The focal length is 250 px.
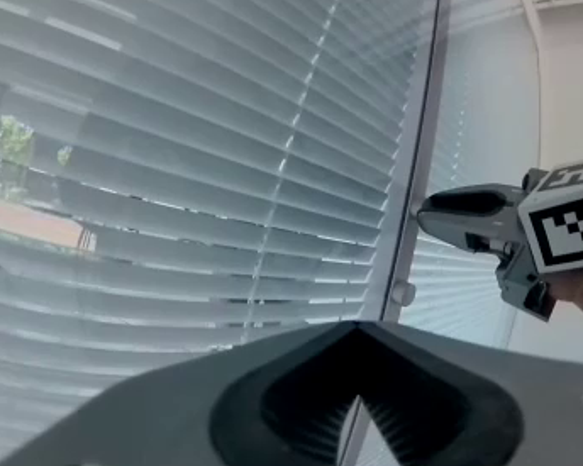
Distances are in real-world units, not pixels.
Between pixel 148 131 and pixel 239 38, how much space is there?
108 millimetres

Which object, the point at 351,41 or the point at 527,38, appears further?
the point at 527,38

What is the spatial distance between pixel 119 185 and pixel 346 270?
0.229 m

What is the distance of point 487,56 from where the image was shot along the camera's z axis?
41.9cm

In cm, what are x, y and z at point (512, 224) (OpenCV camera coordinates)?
(18.7, -0.1, 16.9)

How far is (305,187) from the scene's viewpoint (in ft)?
0.801

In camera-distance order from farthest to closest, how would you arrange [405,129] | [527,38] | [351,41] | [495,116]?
[527,38] → [495,116] → [405,129] → [351,41]

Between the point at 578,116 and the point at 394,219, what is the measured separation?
1.610 m

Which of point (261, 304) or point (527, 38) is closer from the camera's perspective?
point (261, 304)

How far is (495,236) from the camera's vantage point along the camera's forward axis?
0.588 ft

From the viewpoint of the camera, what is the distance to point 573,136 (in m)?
0.788

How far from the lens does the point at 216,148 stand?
19.8cm

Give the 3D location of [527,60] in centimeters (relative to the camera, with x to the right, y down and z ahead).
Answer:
(101.0, -74.9, 65.4)

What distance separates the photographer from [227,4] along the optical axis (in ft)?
0.558

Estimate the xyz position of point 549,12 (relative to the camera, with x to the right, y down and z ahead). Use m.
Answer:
(1.700, -1.494, 0.771)

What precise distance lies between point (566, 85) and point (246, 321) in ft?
6.328

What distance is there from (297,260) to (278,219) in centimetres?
4.5

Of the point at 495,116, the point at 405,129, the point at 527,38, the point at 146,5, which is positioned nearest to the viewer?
the point at 146,5

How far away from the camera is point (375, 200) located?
11.51 inches

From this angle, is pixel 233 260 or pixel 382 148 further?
pixel 382 148

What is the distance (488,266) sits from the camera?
1.840 feet

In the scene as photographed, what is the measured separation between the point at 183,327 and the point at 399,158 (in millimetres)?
296

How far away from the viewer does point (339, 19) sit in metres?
0.220
